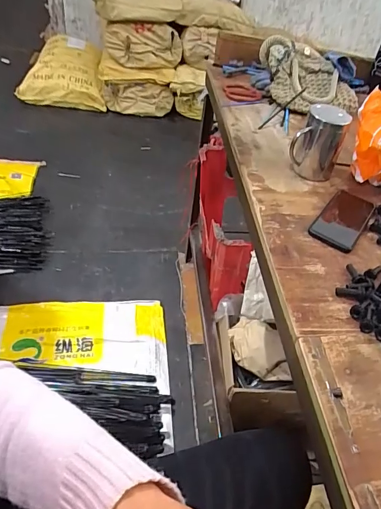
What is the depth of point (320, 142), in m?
0.680
